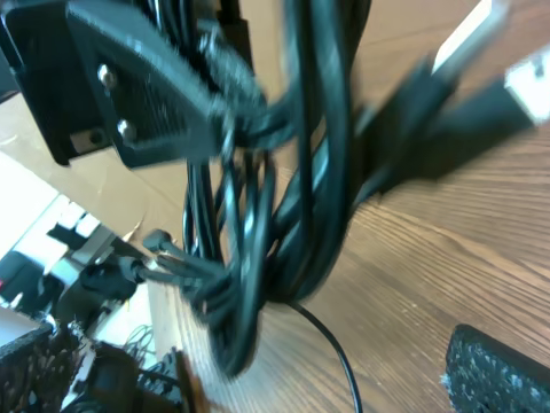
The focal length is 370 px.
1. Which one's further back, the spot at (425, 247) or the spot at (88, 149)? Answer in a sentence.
The spot at (425, 247) is further away.
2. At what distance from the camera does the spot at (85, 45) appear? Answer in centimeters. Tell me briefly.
Roughly 13.1cm.
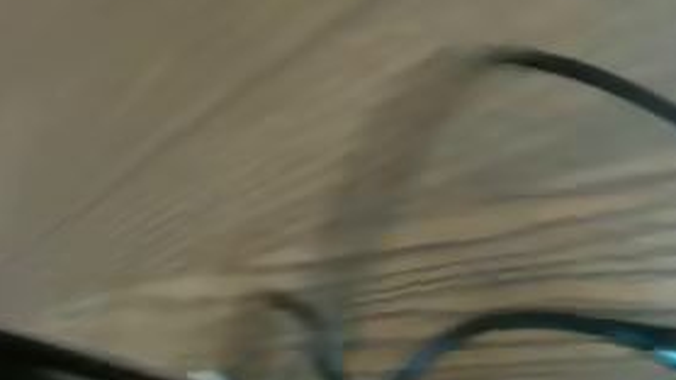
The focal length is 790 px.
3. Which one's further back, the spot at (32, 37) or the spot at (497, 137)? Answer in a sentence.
The spot at (32, 37) is further away.
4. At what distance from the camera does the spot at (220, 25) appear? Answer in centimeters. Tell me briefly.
Roughly 38.4cm.
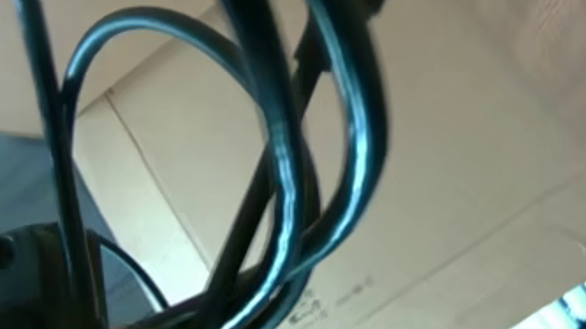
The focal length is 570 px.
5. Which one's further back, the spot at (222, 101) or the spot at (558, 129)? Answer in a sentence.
The spot at (222, 101) is further away.
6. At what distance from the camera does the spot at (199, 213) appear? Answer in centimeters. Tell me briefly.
Roughly 112.3cm.
